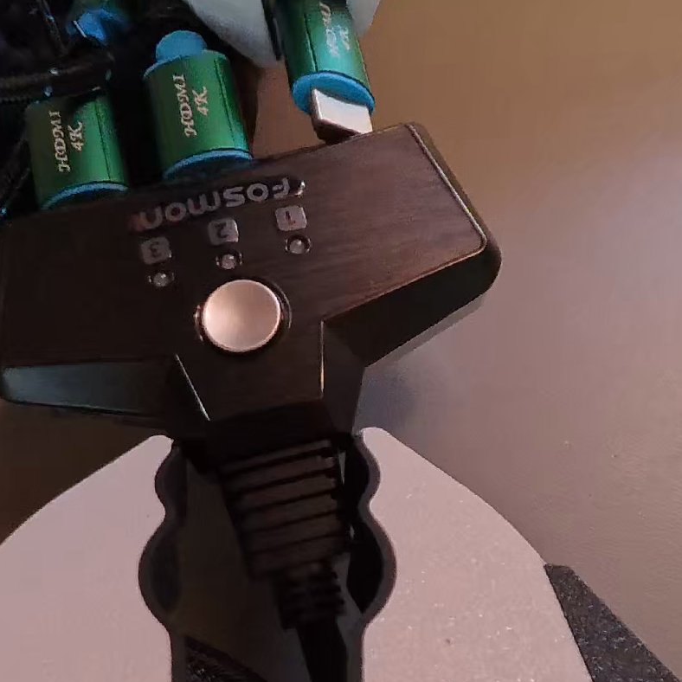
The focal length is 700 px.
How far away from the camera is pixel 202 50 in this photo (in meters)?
0.17

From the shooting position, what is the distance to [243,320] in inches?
5.06

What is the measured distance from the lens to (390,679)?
72 millimetres

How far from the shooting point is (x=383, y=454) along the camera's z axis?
0.387 feet

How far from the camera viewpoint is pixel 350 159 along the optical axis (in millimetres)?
147

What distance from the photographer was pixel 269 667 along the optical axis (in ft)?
0.46

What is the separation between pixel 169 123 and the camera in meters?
0.15

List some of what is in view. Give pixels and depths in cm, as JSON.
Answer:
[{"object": "switch", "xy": [246, 274], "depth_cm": 13.3}, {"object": "held plug", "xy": [322, 49], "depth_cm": 16.1}]

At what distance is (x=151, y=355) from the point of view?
126 mm

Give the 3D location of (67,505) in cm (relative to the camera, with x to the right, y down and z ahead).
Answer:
(-4.2, 2.5, 9.8)
